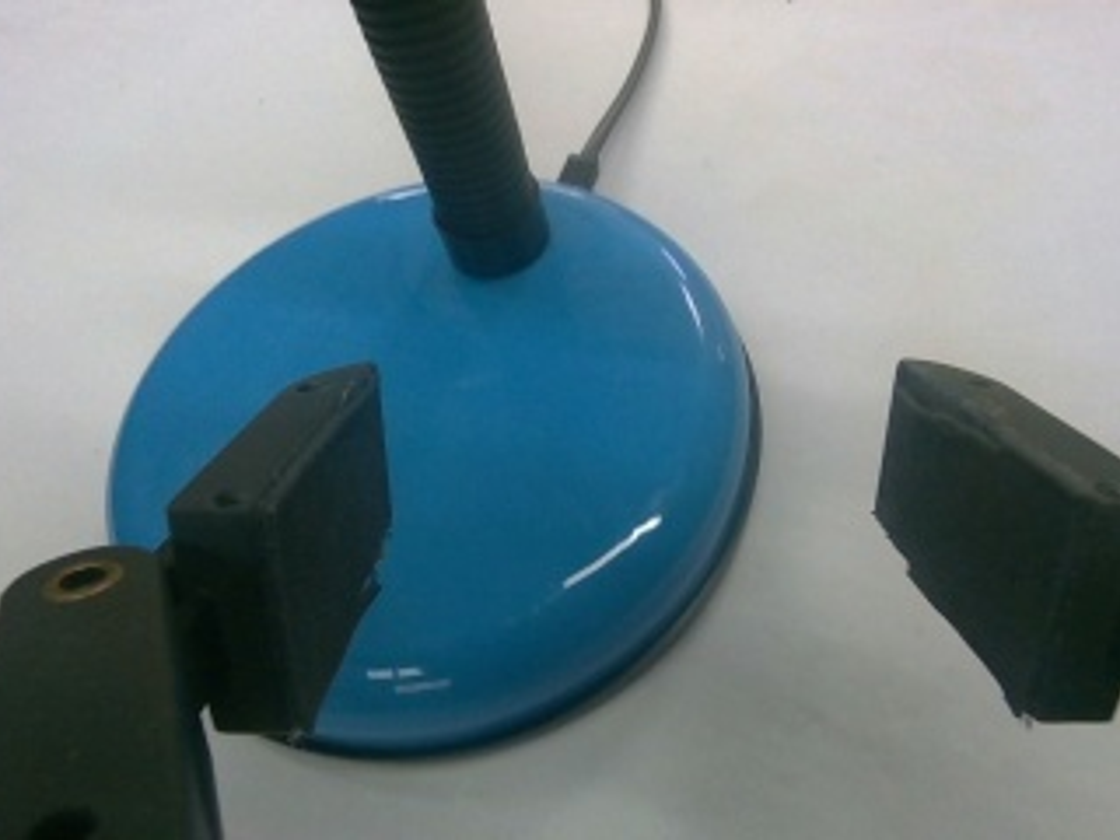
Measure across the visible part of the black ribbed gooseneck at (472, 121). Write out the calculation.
Physical size ~ 2.1 cm
Endpoints: (410, 145), (511, 107)
Apparent size = sqrt((511 - 410)**2 + (145 - 107)**2) = 108 px
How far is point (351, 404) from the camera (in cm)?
9.0
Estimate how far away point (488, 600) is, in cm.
13.1
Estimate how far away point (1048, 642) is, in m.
0.074
